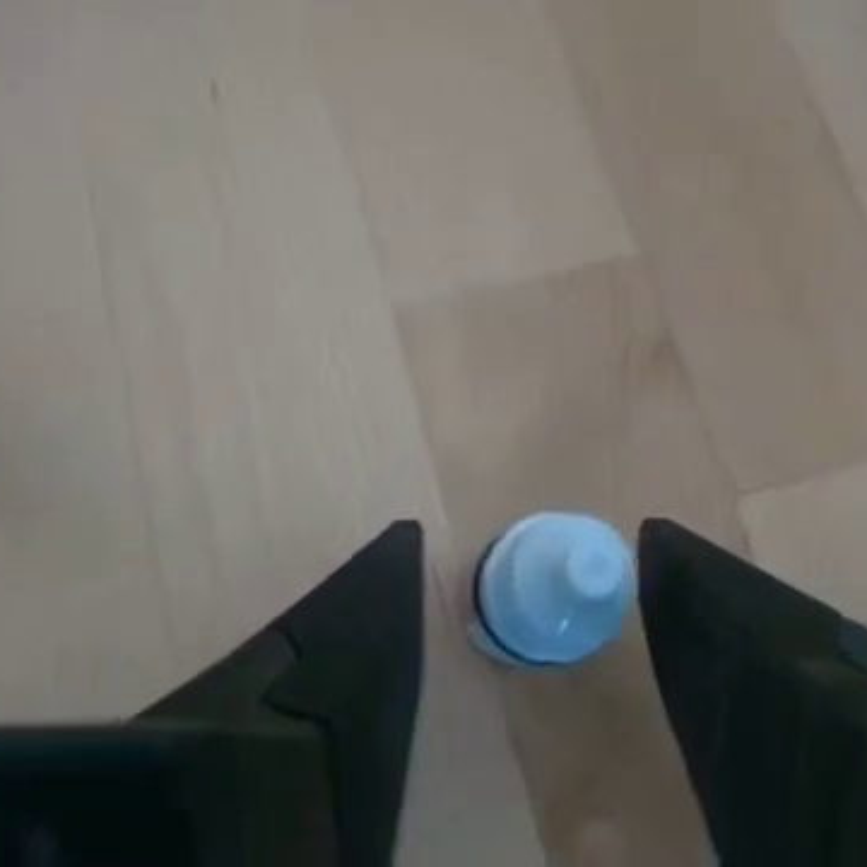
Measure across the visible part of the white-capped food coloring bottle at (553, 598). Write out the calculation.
Actual size ≈ 1.8 cm
Edges: (553, 511), (553, 665)
Size in pixels = 665 - 511 = 154 px
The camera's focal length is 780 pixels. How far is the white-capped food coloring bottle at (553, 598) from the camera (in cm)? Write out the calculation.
Depth = focal length × actual size / size in pixels = 780 × 1.8 / 154 = 9.1 cm
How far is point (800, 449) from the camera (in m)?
0.139
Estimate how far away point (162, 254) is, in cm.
13.8
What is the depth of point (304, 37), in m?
0.152
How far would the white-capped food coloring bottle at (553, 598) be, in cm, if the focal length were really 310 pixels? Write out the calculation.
Depth = focal length × actual size / size in pixels = 310 × 1.8 / 154 = 3.6 cm
